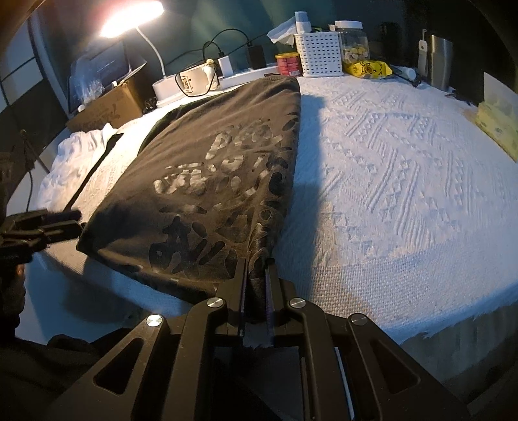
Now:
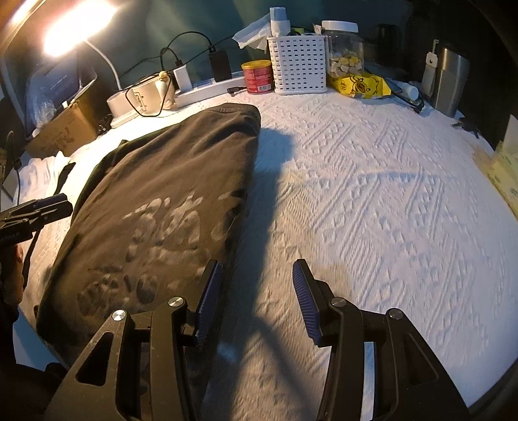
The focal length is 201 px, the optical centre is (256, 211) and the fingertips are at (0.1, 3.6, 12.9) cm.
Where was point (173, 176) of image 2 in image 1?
[240, 114]
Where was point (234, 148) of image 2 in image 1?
[286, 96]
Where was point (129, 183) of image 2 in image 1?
[201, 121]
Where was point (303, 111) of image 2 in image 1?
[327, 86]
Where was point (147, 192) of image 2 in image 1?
[218, 124]
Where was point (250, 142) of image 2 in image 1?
[296, 94]
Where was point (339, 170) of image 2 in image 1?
[358, 111]
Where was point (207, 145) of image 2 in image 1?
[264, 97]
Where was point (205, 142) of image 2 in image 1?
[261, 96]
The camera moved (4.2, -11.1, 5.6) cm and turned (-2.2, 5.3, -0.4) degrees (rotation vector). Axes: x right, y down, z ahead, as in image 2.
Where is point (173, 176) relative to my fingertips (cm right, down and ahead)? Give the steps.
Match in image 1: (240, 114)
Lens distortion: too large to triangulate
Depth: about 19.5 cm
Right of the camera: about -8.8 cm
Down from the camera: about -3.7 cm
From the fingertips = (right, down, depth) - fingertips = (-8.8, -3.7, 19.5) - (0.1, 3.6, 12.9) = (-8.9, -7.3, 6.6) cm
Between the fingers? no
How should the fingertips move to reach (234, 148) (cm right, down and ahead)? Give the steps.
Match in image 1: (286, 96)
Lens distortion: too large to triangulate
Depth: about 19.0 cm
Right of the camera: about -2.2 cm
Down from the camera: about -6.2 cm
From the fingertips = (right, down, depth) - fingertips = (-2.2, -6.2, 19.0) - (0.1, 3.6, 12.9) = (-2.3, -9.8, 6.1) cm
Between the fingers? no
